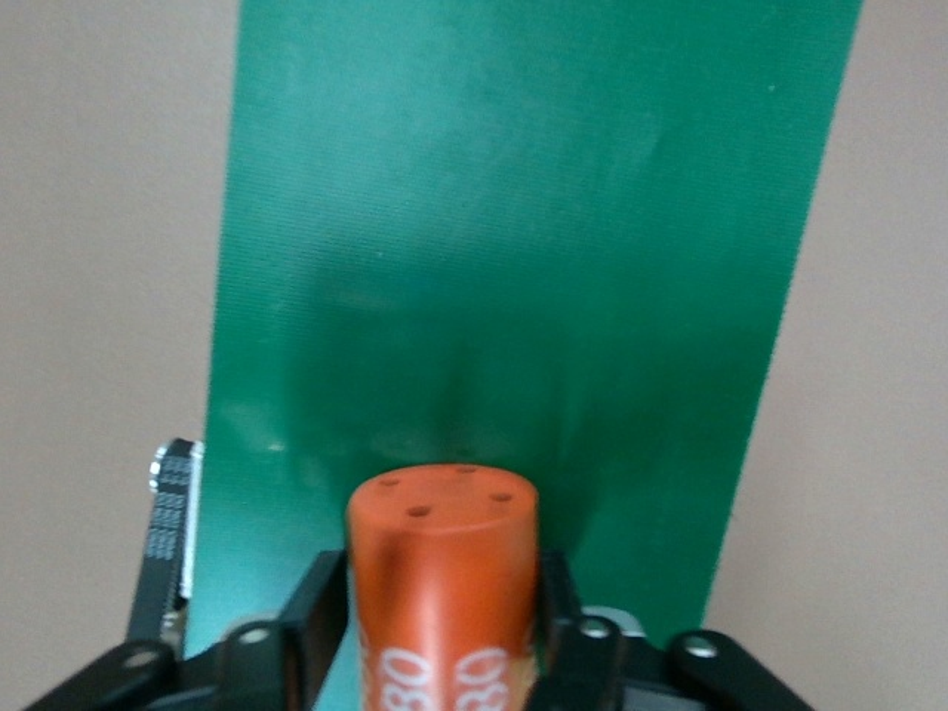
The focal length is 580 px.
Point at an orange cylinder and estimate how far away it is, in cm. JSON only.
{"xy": [442, 571], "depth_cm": 12.3}
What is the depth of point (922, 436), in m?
0.23
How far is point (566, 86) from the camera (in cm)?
13.7
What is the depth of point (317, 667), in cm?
12.6
